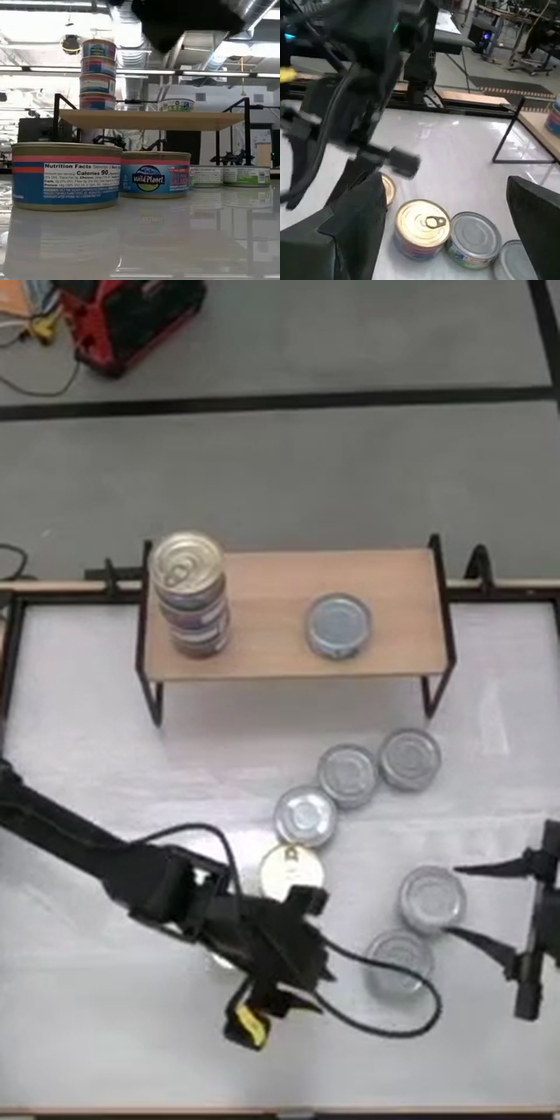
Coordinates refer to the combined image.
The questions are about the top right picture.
the gold-lidded can @ (x=422, y=226) fingertip range (centimetres): 28.7
